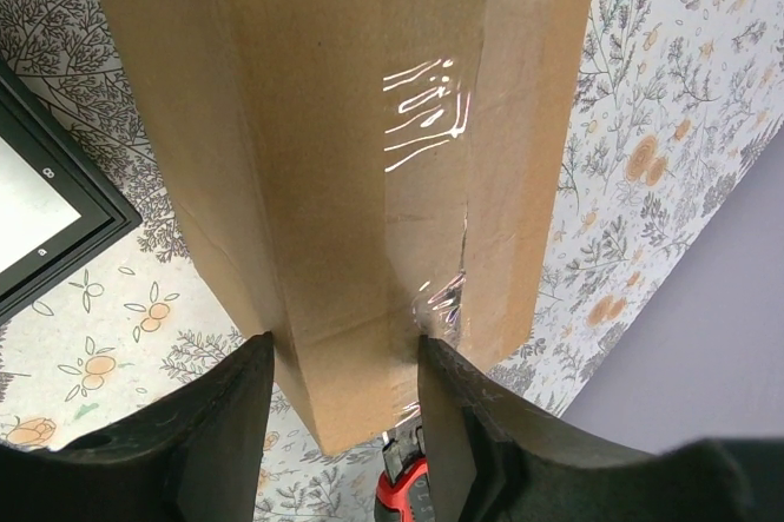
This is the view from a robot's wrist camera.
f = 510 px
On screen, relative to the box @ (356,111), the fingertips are lower.
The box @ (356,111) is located 0.074 m from the end effector's fingertips.
